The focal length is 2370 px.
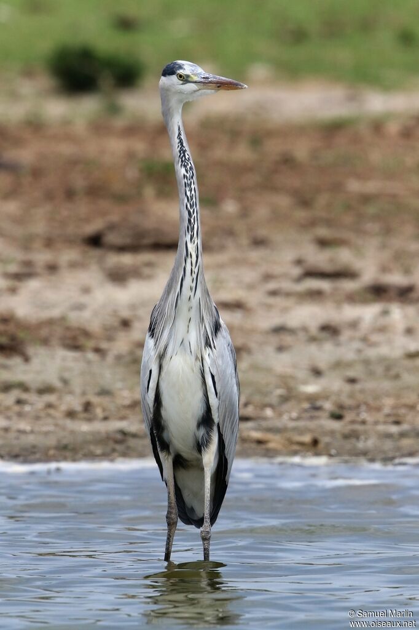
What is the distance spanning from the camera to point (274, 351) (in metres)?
18.9

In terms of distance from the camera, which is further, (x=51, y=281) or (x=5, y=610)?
(x=51, y=281)

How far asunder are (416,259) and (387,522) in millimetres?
9877

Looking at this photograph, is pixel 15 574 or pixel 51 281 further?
pixel 51 281

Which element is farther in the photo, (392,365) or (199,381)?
(392,365)

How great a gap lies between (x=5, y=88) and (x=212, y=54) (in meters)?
7.15

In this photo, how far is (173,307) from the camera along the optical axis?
11.1 meters

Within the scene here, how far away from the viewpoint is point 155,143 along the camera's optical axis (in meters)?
31.2

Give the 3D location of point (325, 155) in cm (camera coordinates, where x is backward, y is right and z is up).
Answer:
(-3000, 148, 201)

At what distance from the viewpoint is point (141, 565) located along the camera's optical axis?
464 inches

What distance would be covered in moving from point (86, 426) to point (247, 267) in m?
6.43

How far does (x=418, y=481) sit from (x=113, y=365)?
13.9 ft

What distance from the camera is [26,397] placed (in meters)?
17.0

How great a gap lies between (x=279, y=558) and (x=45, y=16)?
39992 millimetres

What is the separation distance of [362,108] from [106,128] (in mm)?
4736

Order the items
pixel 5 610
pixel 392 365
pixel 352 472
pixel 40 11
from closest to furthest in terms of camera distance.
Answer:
1. pixel 5 610
2. pixel 352 472
3. pixel 392 365
4. pixel 40 11

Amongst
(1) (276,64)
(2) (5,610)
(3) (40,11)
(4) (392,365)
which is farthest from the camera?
(3) (40,11)

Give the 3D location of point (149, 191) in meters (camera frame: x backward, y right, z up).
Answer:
(-26.59, -0.67, 1.38)

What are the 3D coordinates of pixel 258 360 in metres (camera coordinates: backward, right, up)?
(-18.53, 0.39, -0.36)

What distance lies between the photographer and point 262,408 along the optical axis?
55.8ft

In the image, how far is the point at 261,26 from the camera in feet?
165

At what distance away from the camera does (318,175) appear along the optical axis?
2825 cm

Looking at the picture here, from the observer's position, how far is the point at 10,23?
163 feet
